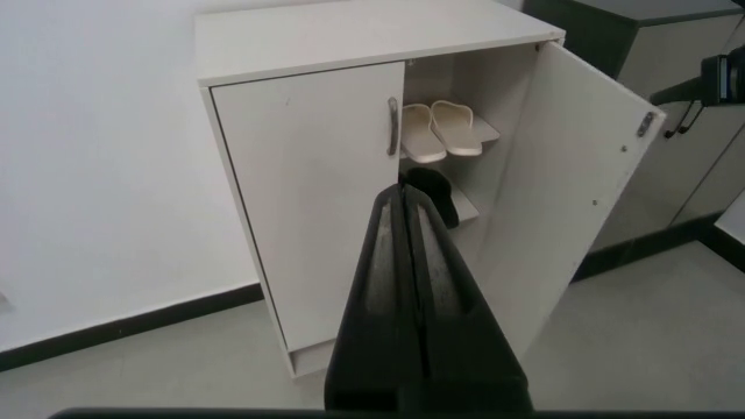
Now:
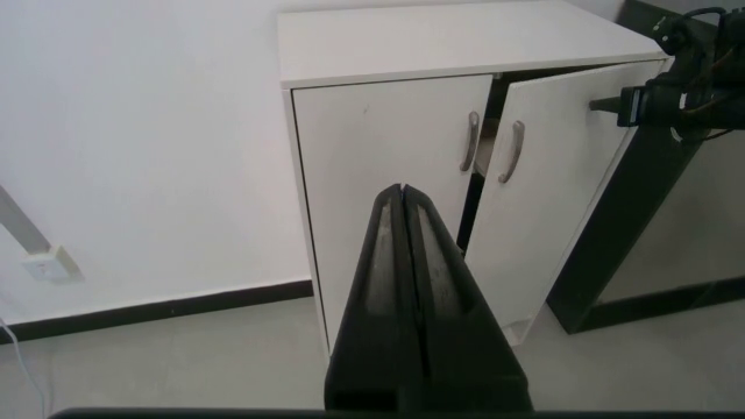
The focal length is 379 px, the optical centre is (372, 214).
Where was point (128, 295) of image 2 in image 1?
[68, 320]
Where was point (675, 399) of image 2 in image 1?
[610, 349]
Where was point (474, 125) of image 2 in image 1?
[394, 110]
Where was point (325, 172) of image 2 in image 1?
[256, 167]
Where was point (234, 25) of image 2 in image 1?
[151, 28]
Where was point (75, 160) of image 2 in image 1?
out of view
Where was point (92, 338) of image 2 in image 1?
[30, 372]
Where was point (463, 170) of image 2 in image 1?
[390, 154]
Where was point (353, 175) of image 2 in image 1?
[284, 167]
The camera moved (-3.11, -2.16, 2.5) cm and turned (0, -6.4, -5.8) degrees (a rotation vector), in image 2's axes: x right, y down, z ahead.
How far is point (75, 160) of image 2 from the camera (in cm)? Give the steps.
Match in image 1: out of view, so can't triangulate
Depth by eye ≈ 75.2 cm
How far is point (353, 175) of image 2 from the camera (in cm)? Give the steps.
Match in image 1: (284, 167)
Lens distortion: small
Without the rotation = (284, 167) rotated by (0, 6.4, 5.8) degrees = (333, 161)
Disparity in x = 333 - 353 = -20 px
Pixels from centre = 333 - 372 = -39 px
Depth = (focal length · move right - pixels from centre · move ahead) / disparity = (379 · (-3.11) - (-39) · 2.5) / (-20) = (-1178.69 - (-97.5)) / (-20) = -1081.19 / (-20) = 54.1 cm
